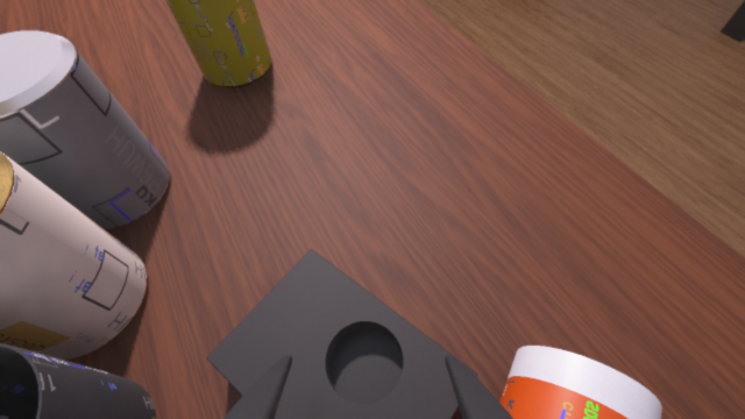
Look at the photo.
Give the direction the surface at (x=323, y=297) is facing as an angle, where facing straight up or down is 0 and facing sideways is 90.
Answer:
0°.
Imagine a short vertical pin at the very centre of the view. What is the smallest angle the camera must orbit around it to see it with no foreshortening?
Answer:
57°.
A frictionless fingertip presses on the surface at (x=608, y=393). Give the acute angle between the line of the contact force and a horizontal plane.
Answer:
90°.
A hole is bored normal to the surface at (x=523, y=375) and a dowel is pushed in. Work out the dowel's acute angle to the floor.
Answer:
24°.
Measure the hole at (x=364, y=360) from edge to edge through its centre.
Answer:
1.5 inches.
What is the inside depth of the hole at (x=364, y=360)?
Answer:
0.6 inches.
